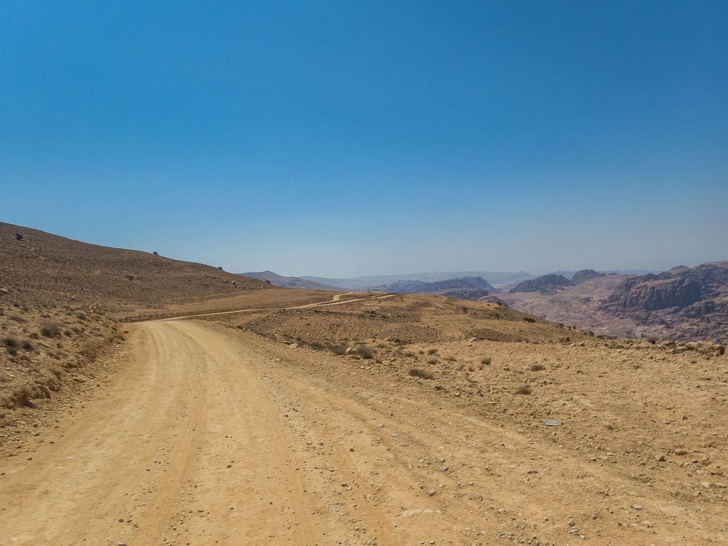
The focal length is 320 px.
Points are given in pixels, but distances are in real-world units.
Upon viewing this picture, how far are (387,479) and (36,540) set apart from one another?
608 cm

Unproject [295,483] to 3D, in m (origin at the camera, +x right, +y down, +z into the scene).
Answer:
(-1.48, 4.56, 6.97)

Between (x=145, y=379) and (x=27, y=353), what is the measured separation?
165 inches

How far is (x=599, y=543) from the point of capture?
5324 millimetres

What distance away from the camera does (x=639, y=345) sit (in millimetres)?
18969

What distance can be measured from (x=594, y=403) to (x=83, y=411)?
17348 mm

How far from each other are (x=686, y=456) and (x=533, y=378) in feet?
21.8

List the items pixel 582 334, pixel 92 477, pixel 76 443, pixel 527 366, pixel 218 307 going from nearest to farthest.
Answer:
pixel 92 477 < pixel 76 443 < pixel 527 366 < pixel 582 334 < pixel 218 307

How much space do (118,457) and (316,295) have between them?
58.8m

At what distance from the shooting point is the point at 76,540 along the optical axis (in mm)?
5121

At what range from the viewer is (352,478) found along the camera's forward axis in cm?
715

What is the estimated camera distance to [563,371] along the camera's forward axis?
1529 cm

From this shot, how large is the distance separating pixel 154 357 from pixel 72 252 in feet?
242

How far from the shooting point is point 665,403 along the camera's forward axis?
1071cm

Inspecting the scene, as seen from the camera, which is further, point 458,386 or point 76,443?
point 458,386

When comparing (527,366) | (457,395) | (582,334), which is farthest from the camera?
(582,334)

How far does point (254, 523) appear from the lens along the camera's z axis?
5.71 metres

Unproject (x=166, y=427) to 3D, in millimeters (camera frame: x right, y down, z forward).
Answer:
(-5847, 4572, 9508)

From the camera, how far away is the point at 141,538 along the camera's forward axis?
17.2ft

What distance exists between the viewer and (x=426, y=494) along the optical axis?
21.9 ft

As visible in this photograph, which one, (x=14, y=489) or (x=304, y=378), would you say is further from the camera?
(x=304, y=378)

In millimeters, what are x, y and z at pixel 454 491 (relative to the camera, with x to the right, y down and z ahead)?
(1903, 4606, 6781)

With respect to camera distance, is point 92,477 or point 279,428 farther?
point 279,428
